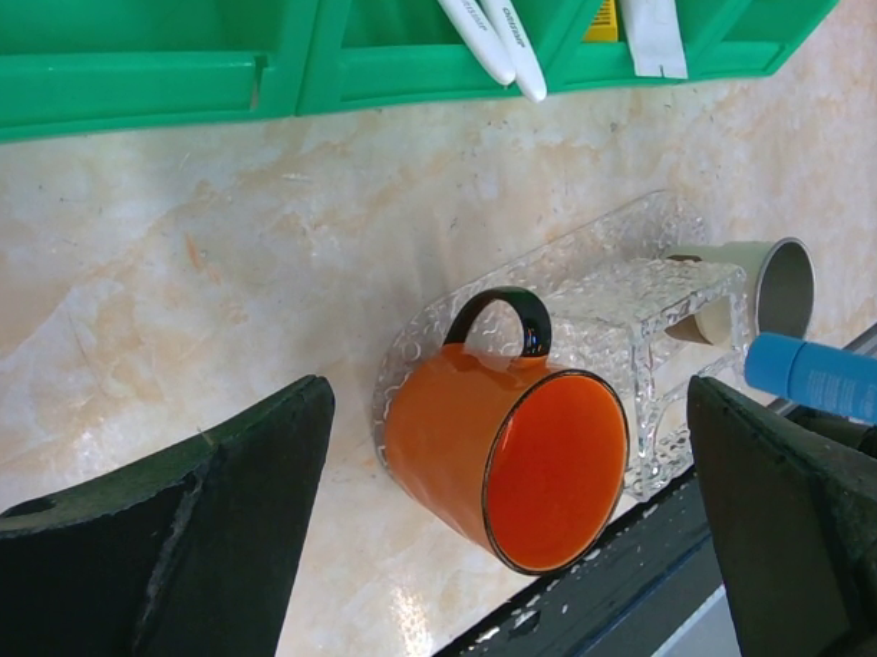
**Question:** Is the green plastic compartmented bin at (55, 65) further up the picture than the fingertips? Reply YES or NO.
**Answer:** YES.

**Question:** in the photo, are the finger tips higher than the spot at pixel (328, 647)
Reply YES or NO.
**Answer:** YES.

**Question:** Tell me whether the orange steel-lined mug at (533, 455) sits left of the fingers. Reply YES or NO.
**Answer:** NO.

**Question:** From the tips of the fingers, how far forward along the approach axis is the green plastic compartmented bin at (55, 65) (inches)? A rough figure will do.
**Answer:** Roughly 3 inches ahead of the tips.

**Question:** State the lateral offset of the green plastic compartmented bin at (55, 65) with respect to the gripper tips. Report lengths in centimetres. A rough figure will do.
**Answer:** Close to 13 centimetres to the left.

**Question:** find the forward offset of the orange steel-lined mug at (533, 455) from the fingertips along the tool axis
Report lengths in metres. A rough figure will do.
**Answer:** 0.06 metres or so.

